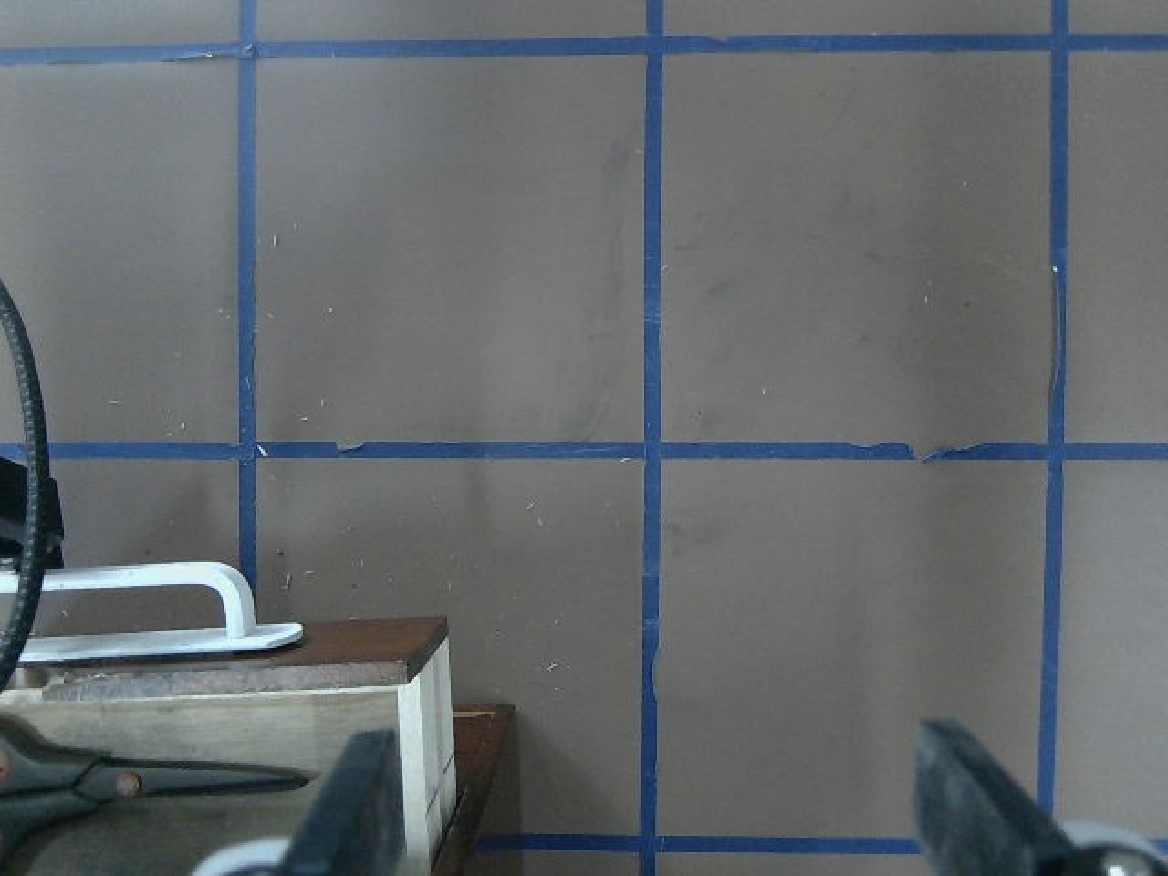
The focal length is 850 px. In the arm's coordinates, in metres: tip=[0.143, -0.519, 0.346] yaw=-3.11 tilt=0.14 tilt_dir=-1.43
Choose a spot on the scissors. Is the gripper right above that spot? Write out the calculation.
Scissors: pixel (50, 783)
Where the gripper would land: (623, 555)
Offset right in the picture ≈ -0.229 m
Offset up in the picture ≈ -0.066 m
Picture right, in the arm's axes = (cos(yaw), sin(yaw)) = (cos(-3.11), sin(-3.11)) = (-1.000, -0.032)
Picture up, in the arm's axes = (-sin(yaw), cos(yaw)) = (0.032, -1.000)
Move = offset right * picture right + offset up * picture up = -0.229 * (-1.000, -0.032) + (-0.066) * (0.032, -1.000) = (0.227, 0.073) m
Goal = tip + move = (0.143, -0.519) + (0.227, 0.073) = (0.370, -0.446) m
Distance to move = sqrt(0.227^2 + 0.073^2) = 0.238 m
Lined up (within 0.02 m)? 0.238 >= 0.02, so no
